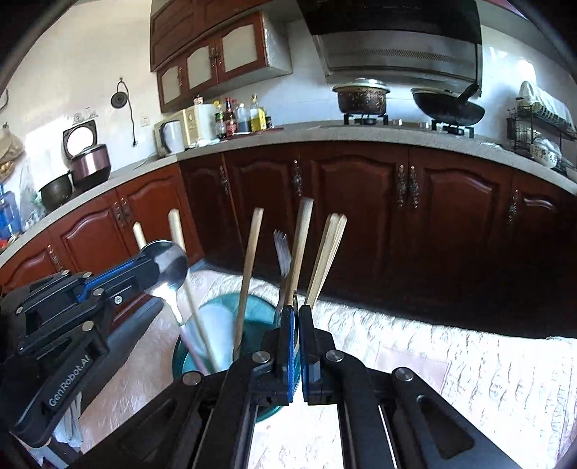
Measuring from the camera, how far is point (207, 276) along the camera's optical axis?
399 mm

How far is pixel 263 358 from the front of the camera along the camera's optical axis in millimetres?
80

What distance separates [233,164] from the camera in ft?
3.108

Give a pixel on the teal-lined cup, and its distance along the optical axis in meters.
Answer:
(223, 310), 0.211 meters

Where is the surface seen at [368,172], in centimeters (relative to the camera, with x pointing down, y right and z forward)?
(-29.0, 27.0, 70.3)

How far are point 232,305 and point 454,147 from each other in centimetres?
73.8

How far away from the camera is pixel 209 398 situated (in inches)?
2.47

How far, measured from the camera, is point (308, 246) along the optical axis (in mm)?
1002

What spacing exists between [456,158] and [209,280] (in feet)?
2.550

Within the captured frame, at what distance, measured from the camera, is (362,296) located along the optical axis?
3.300ft

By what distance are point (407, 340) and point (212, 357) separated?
0.229 metres

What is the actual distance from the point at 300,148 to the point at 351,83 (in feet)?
1.196

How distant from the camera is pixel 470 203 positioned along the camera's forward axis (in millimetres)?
558

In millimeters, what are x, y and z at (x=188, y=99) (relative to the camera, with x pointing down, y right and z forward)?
(-1129, -732, 1175)

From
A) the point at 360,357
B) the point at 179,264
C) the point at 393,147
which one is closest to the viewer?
the point at 179,264

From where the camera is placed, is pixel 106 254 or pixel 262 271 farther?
pixel 262 271

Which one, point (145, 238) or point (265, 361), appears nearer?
point (265, 361)

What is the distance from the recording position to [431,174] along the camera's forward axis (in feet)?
1.934
